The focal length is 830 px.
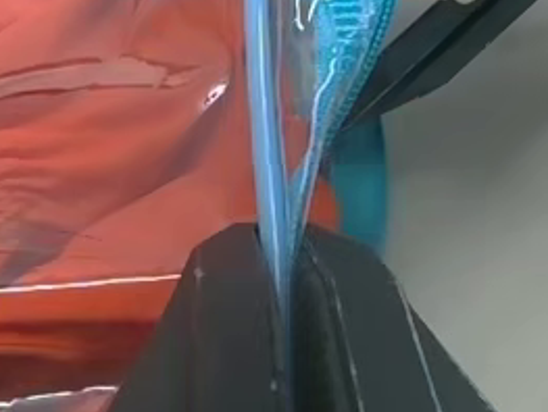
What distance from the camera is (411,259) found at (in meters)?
0.20

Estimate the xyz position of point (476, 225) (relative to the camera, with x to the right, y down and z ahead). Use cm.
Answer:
(5.0, 0.5, 20.8)

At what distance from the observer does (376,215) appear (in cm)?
20.3

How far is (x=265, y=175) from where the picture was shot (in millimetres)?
94

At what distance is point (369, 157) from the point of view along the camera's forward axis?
0.21 meters

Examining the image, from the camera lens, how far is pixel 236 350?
0.219ft

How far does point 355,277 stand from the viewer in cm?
7.8

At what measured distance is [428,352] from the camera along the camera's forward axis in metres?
0.07

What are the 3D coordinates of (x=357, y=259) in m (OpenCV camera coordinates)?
(0.008, 0.005, 0.081)

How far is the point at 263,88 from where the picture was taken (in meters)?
0.11

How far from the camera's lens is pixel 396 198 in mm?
208

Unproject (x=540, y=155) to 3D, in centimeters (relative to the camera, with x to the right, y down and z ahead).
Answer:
(7.1, -1.4, 22.4)
